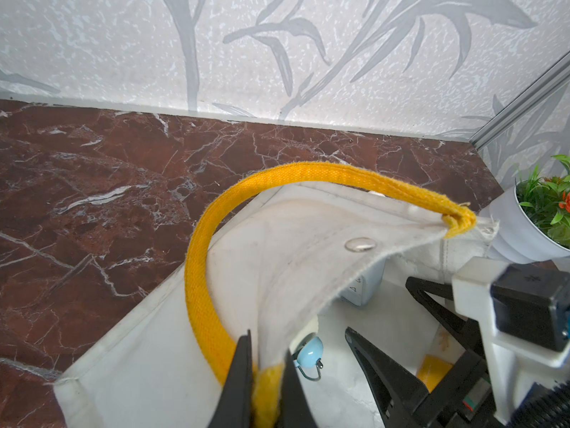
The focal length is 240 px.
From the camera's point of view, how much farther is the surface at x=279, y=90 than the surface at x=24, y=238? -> around 22.9cm
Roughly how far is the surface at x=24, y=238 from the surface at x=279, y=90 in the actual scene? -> around 48.9cm
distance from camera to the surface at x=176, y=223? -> around 35.8cm
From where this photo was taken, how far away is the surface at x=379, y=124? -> around 65.6cm
